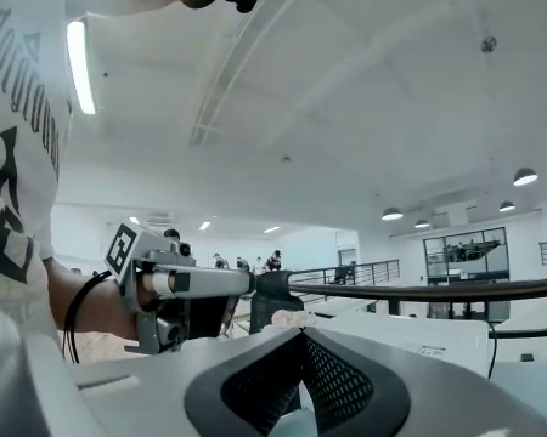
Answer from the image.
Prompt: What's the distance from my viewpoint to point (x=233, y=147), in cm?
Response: ~359 centimetres

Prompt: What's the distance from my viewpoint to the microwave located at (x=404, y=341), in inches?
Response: ~11 inches

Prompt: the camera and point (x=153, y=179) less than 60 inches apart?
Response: no

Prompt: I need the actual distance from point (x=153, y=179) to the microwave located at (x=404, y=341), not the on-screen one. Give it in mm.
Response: ~3736 millimetres

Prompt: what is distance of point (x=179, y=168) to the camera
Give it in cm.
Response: ~320 centimetres

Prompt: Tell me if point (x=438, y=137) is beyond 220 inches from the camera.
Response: no

